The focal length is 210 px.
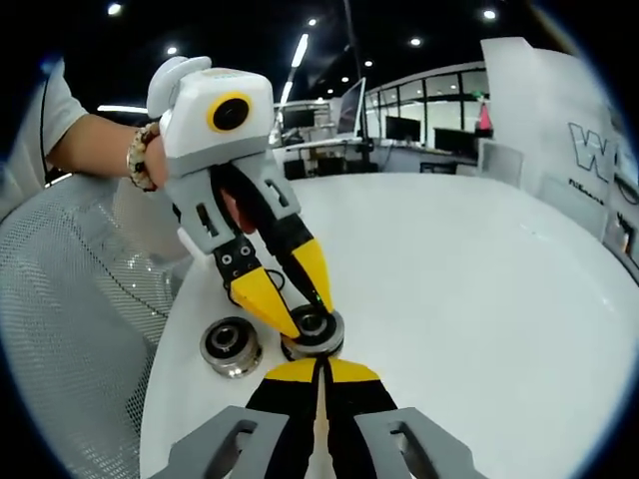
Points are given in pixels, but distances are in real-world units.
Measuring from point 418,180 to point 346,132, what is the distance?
358mm

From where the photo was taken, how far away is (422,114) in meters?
3.047

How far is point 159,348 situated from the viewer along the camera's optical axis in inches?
4.92

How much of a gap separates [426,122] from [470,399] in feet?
14.305

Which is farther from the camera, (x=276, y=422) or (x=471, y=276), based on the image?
(x=471, y=276)

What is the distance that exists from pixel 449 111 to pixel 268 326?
4.011 meters

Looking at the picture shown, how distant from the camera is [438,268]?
0.657ft

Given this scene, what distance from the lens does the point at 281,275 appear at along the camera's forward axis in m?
0.204

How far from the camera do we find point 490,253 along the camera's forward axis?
215mm

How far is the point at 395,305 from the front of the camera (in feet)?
0.534

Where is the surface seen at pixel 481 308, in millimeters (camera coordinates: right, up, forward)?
(143, -49, 145)

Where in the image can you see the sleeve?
(62,112)

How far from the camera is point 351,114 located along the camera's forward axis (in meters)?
0.660

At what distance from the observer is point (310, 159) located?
4130 mm

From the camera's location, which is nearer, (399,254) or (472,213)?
(399,254)

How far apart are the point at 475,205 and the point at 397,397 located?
1.534ft

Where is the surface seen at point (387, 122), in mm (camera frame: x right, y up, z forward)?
(821, 1650, 2159)

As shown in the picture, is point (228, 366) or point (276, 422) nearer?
point (276, 422)
